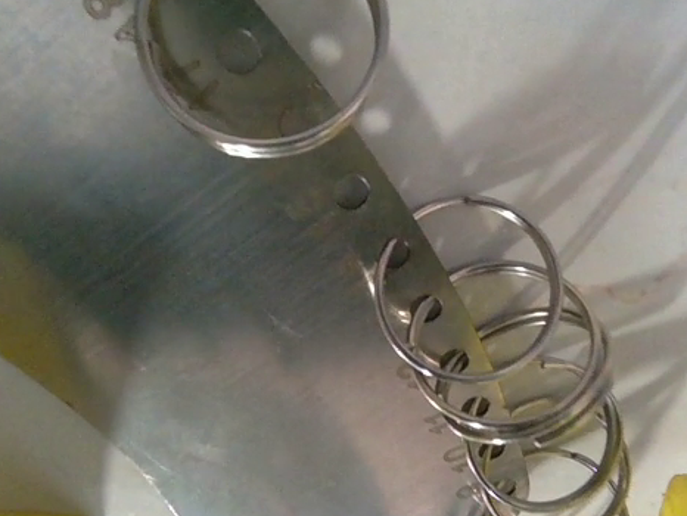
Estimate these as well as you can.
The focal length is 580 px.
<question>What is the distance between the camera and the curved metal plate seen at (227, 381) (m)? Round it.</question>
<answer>0.07 metres</answer>
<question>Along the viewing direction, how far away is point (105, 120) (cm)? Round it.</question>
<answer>6 centimetres</answer>
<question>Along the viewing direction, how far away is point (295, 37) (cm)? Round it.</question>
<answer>6 centimetres</answer>
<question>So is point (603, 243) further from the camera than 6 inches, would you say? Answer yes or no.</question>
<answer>no</answer>
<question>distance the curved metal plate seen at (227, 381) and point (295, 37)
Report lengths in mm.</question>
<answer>42 millimetres</answer>
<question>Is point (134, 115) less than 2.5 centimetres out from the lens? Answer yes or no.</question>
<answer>no</answer>
